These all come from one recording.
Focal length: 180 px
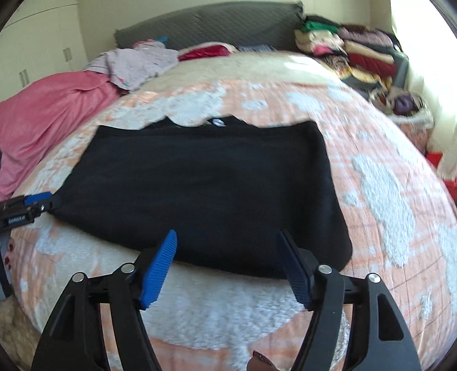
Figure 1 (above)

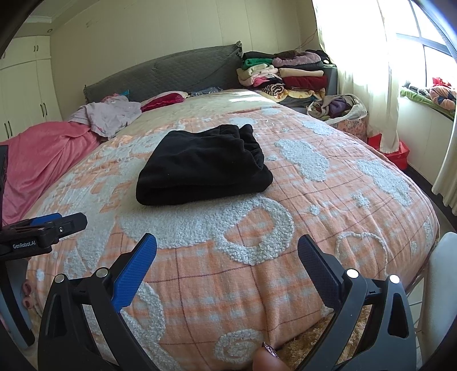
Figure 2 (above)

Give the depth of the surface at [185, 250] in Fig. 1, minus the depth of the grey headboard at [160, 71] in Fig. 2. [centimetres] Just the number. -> -153.5
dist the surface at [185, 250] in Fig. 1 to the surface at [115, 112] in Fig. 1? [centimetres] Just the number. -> 54.4
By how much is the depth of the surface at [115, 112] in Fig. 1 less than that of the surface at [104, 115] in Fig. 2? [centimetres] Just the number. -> 37.9
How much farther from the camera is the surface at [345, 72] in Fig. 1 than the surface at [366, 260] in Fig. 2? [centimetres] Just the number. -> 87.6
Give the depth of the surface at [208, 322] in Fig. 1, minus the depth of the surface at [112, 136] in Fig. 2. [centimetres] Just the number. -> -68.7
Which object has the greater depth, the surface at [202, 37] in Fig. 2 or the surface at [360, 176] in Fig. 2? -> surface at [202, 37] in Fig. 2
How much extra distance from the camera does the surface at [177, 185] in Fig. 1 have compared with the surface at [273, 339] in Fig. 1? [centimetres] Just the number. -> 10.0
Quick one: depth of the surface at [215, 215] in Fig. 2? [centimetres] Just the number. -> 23.3
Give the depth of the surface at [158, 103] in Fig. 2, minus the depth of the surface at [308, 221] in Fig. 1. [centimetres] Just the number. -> 131.1
